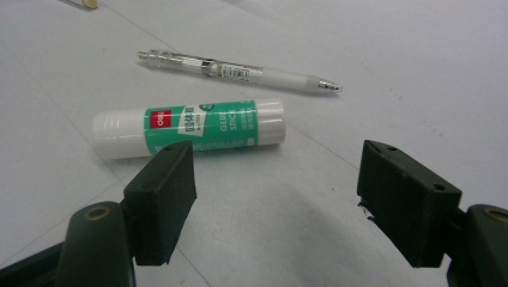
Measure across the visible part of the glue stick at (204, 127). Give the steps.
Actual size ≈ 9.5 cm
Opposite edges: (94, 136), (283, 121)
Size in pixels = sqrt((283 - 94)^2 + (136 - 121)^2) = 190 px
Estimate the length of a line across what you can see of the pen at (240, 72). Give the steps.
Actual size ≈ 14.7 cm
Opposite edges: (138, 55), (340, 89)
Size in pixels = sqrt((340 - 138)^2 + (89 - 55)^2) = 205 px
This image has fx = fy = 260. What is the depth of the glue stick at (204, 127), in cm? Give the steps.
Distance = focal length * actual size / size in pixels = 260 * 9.5 / 190 = 13.0 cm
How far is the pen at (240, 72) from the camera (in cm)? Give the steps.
Distance = focal length * actual size / size in pixels = 260 * 14.7 / 205 = 18.6 cm
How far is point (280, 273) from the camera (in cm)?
11.1
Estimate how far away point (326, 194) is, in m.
0.13
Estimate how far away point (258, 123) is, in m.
0.13
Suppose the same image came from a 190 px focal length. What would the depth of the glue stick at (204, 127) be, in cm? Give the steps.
Distance = focal length * actual size / size in pixels = 190 * 9.5 / 190 = 9.5 cm
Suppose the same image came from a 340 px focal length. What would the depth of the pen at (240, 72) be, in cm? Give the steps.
Distance = focal length * actual size / size in pixels = 340 * 14.7 / 205 = 24.4 cm
